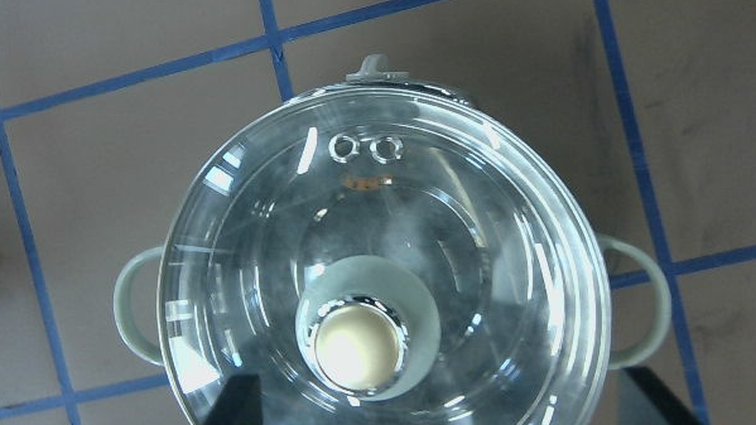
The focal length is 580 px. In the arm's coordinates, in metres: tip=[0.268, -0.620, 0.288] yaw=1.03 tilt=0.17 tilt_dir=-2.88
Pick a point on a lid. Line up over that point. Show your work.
Lid: pixel (418, 367)
Going straight down, the gripper lands at: (452, 271)
Error right in the image: about -0.015 m
Error up in the image: about -0.032 m
Image right, in the arm's axes = (cos(yaw), sin(yaw)) = (cos(1.03), sin(1.03)) = (0.515, 0.857)
Image up, in the arm's axes = (-sin(yaw), cos(yaw)) = (-0.857, 0.515)
Move = error right * image right + error up * image up = -0.015 * (0.515, 0.857) + (-0.032) * (-0.857, 0.515) = (0.020, -0.029) m
Goal = tip + move = (0.268, -0.620) + (0.020, -0.029) = (0.288, -0.649) m
Length of the move = sqrt(0.020^2 + (-0.029)^2) = 0.035 m
Lined up before the move (within 0.02 m)? 0.035 >= 0.02, so no
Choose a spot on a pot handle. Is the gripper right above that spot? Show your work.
Pot handle: pixel (131, 336)
Going straight down, the gripper lands at: (452, 271)
Error right in the image: about -0.188 m
Error up in the image: about -0.035 m
Image right, in the arm's axes = (cos(yaw), sin(yaw)) = (cos(1.03), sin(1.03)) = (0.515, 0.857)
Image up, in the arm's axes = (-sin(yaw), cos(yaw)) = (-0.857, 0.515)
Move = error right * image right + error up * image up = -0.188 * (0.515, 0.857) + (-0.035) * (-0.857, 0.515) = (-0.067, -0.179) m
Goal = tip + move = (0.268, -0.620) + (-0.067, -0.179) = (0.201, -0.799) m
Length of the move = sqrt((-0.067)^2 + (-0.179)^2) = 0.191 m
Lined up (within 0.02 m)? 0.191 >= 0.02, so no
